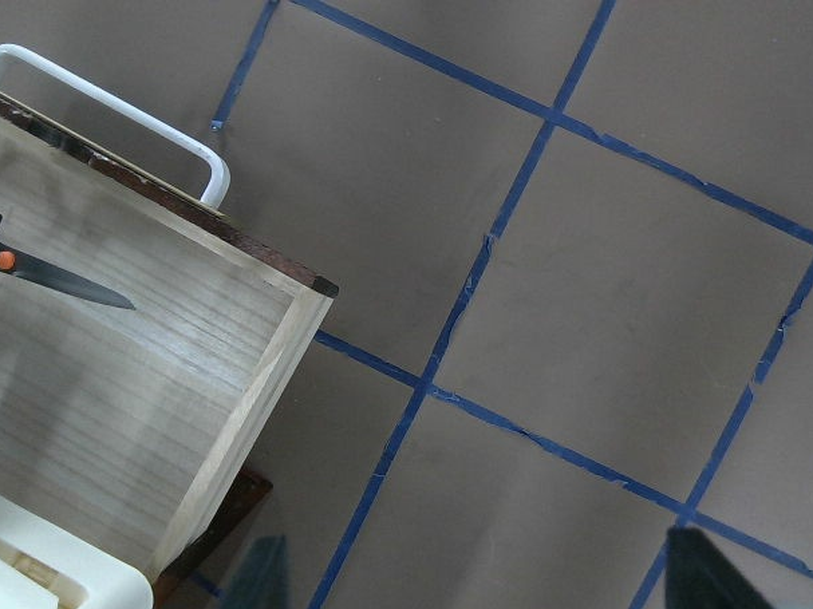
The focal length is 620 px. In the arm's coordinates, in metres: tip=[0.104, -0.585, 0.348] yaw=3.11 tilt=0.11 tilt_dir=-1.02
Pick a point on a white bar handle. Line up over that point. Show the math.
White bar handle: pixel (218, 181)
Going straight down, the gripper lands at: (467, 390)
Gap right in the picture ~ -0.146 m
Gap up in the picture ~ 0.142 m
Picture right, in the arm's axes = (cos(yaw), sin(yaw)) = (cos(3.11), sin(3.11)) = (-1.000, 0.032)
Picture up, in the arm's axes = (-sin(yaw), cos(yaw)) = (-0.032, -1.000)
Move = gap right * picture right + gap up * picture up = -0.146 * (-1.000, 0.032) + 0.142 * (-0.032, -1.000) = (0.141, -0.147) m
New position = tip + move = (0.104, -0.585) + (0.141, -0.147) = (0.245, -0.732) m
Length of the move = sqrt(0.141**2 + (-0.147)**2) = 0.204 m
Lined up already (within 0.02 m)? 0.204 >= 0.02, so no
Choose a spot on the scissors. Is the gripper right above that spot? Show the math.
Scissors: pixel (14, 261)
Going straight down, the gripper lands at: (467, 390)
Gap right in the picture ~ -0.248 m
Gap up in the picture ~ 0.094 m
Picture right, in the arm's axes = (cos(yaw), sin(yaw)) = (cos(3.11), sin(3.11)) = (-1.000, 0.032)
Picture up, in the arm's axes = (-sin(yaw), cos(yaw)) = (-0.032, -1.000)
Move = gap right * picture right + gap up * picture up = -0.248 * (-1.000, 0.032) + 0.094 * (-0.032, -1.000) = (0.245, -0.102) m
New position = tip + move = (0.104, -0.585) + (0.245, -0.102) = (0.349, -0.687) m
Length of the move = sqrt(0.245**2 + (-0.102)**2) = 0.265 m
Lined up (within 0.02 m)? 0.265 >= 0.02, so no
